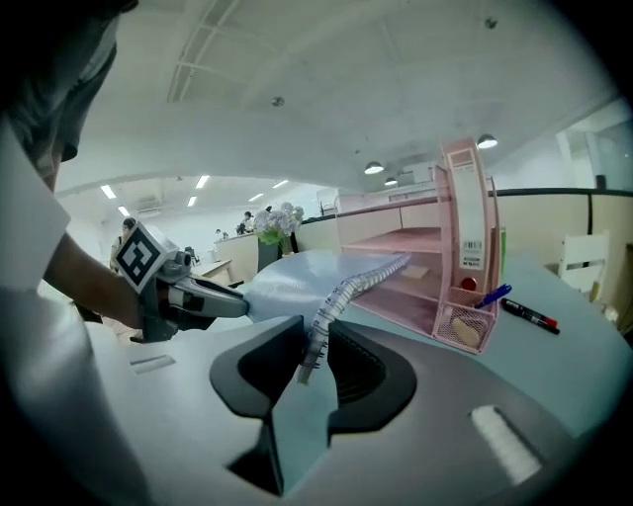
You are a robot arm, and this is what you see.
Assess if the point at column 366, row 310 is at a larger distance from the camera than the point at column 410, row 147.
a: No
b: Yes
a
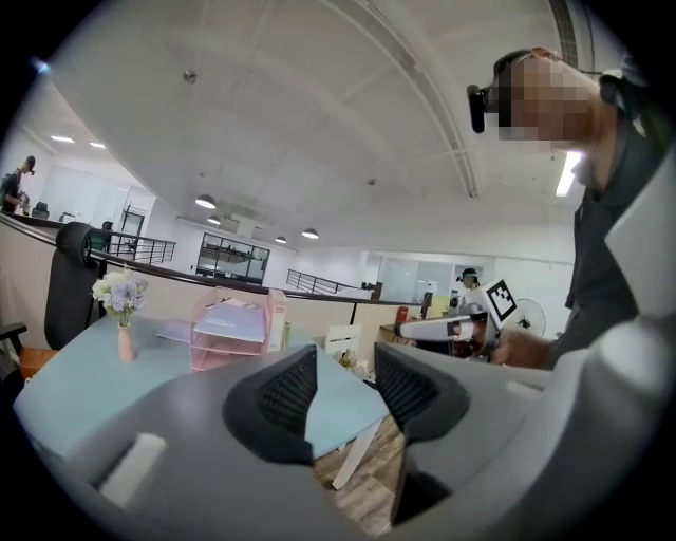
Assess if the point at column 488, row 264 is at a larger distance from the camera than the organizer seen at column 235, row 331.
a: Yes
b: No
a
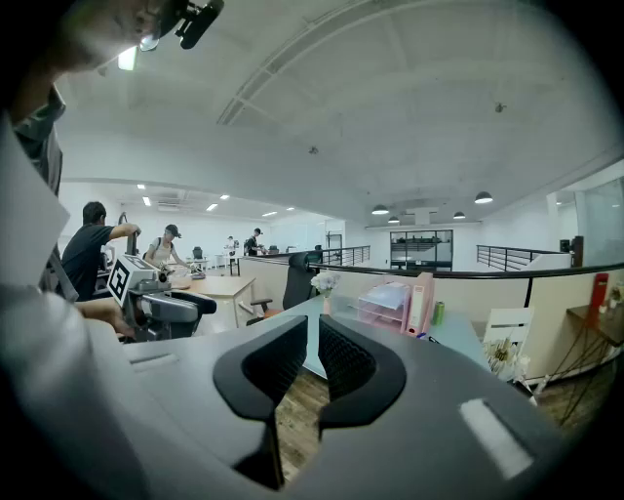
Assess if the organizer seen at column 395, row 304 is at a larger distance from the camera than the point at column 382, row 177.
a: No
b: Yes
a
